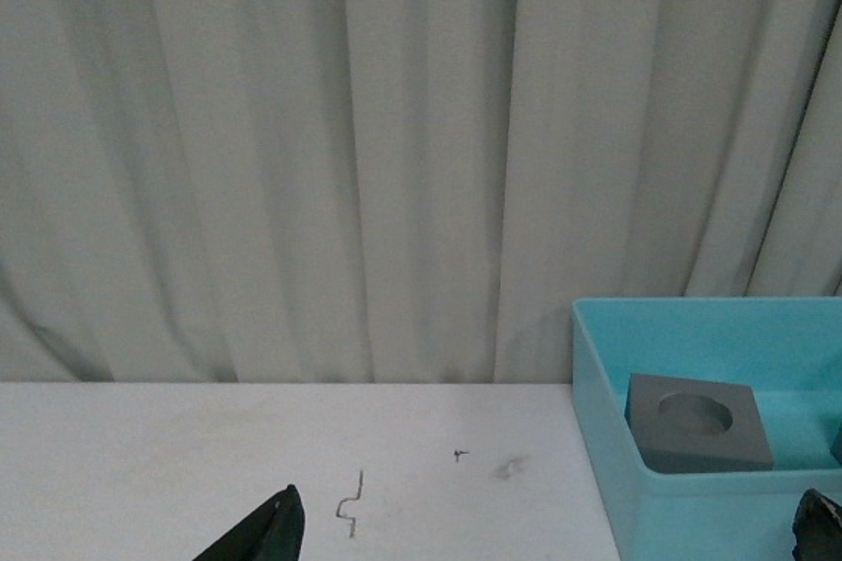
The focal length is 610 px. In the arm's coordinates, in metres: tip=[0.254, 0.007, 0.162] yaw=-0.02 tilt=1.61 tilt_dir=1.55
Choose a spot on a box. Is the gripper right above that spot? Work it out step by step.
Box: pixel (709, 533)
Going straight down, the gripper lands: below the picture
Offset right in the picture ≈ 0.137 m
Offset up in the picture ≈ 0.197 m
Picture right, in the arm's axes = (cos(yaw), sin(yaw)) = (cos(-0.02), sin(-0.02)) = (1.000, -0.020)
Picture up, in the arm's axes = (-sin(yaw), cos(yaw)) = (0.020, 1.000)
Move = offset right × picture right + offset up × picture up = 0.137 × (1.000, -0.020) + 0.197 × (0.020, 1.000) = (0.141, 0.194) m
New position = tip + move = (0.254, 0.007) + (0.141, 0.194) = (0.395, 0.201) m
Distance to move = √(0.141² + 0.194²) = 0.240 m
Lined up (within 0.02 m)? 0.240 ≥ 0.02, so no
